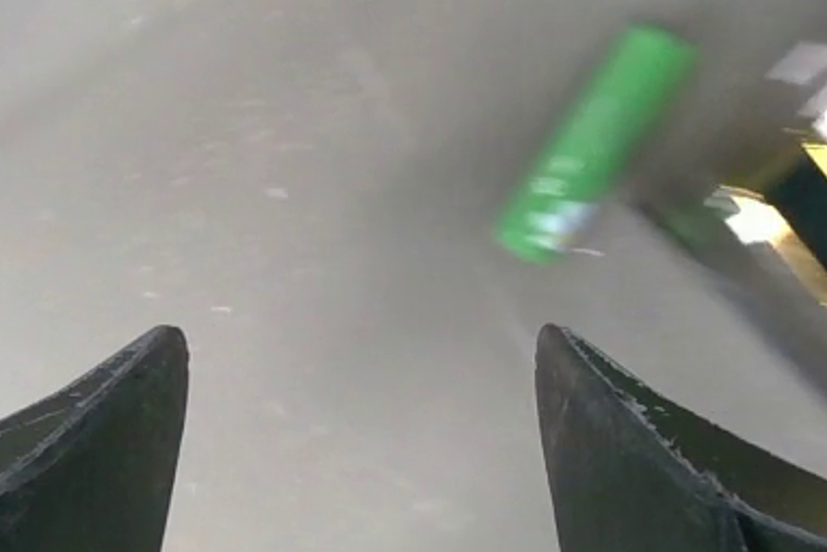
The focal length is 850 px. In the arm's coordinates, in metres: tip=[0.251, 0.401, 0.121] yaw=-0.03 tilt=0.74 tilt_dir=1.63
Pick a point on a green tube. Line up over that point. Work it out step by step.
Green tube: pixel (646, 70)
Spot straight below the gripper: (395, 251)
Offset right in the picture: about 0.066 m
Offset up in the picture: about 0.053 m
Picture right, in the arm's axes = (cos(yaw), sin(yaw)) = (cos(-0.03), sin(-0.03)) = (1.000, -0.030)
Picture up, in the arm's axes = (-sin(yaw), cos(yaw)) = (0.030, 1.000)
Move = offset right * picture right + offset up * picture up = 0.066 * (1.000, -0.030) + 0.053 * (0.030, 1.000) = (0.068, 0.051) m
Goal = tip + move = (0.251, 0.401) + (0.068, 0.051) = (0.319, 0.452) m
Distance to move = sqrt(0.068^2 + 0.051^2) = 0.085 m
Lined up before moving (within 0.02 m)? 0.085 >= 0.02, so no
